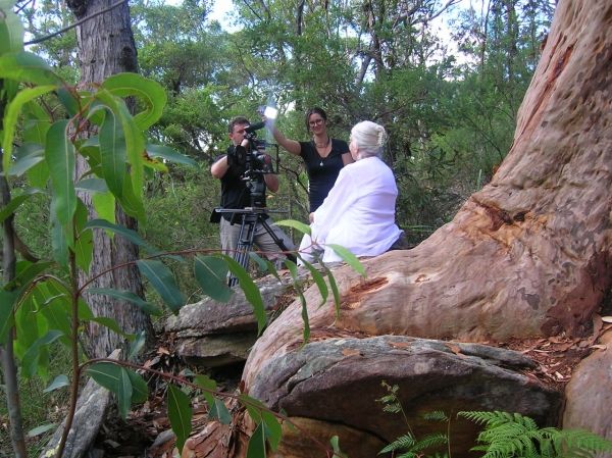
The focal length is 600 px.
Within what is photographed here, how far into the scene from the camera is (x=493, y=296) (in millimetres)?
2709

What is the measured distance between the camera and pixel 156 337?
457 centimetres

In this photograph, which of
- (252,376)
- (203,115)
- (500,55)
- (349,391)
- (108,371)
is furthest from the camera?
(203,115)

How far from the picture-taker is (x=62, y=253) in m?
1.06

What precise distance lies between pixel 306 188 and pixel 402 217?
168 cm

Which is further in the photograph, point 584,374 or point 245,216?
point 245,216

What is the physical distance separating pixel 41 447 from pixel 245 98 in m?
5.95

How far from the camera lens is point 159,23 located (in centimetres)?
2059

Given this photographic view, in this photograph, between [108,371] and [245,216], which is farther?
[245,216]

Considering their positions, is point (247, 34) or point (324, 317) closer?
point (324, 317)

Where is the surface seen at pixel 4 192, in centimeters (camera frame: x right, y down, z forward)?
(-54, -7, 108)

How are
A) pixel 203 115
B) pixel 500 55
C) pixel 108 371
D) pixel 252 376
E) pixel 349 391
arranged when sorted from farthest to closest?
1. pixel 203 115
2. pixel 500 55
3. pixel 252 376
4. pixel 349 391
5. pixel 108 371

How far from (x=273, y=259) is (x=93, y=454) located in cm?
246

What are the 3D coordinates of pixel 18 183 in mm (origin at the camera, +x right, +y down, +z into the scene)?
(-3626, -580, 7613)

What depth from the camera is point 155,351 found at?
14.6ft

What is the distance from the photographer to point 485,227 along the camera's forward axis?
305 centimetres

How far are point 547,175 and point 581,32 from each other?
79 cm

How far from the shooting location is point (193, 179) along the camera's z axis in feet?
31.0

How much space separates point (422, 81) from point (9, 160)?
19.6 ft

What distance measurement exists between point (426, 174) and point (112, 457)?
5013 millimetres

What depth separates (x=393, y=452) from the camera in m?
2.08

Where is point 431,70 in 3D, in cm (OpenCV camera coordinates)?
(136, -170, 648)

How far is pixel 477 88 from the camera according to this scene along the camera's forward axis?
254 inches
